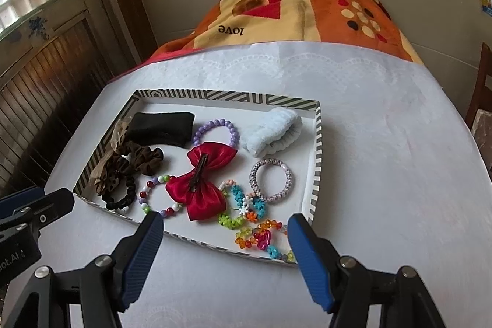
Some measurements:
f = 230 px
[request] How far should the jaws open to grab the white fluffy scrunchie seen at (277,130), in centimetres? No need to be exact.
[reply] I'd say 5 centimetres.
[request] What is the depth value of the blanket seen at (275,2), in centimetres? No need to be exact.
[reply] It's roughly 43 centimetres from the lens.
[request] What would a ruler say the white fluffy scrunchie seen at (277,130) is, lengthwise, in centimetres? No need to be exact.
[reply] Around 8 centimetres long.
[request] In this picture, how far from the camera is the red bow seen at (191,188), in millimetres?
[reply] The camera is 276 millimetres from the red bow seen at (191,188).
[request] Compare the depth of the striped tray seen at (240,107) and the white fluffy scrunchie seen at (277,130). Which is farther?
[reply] The striped tray is the more distant one.
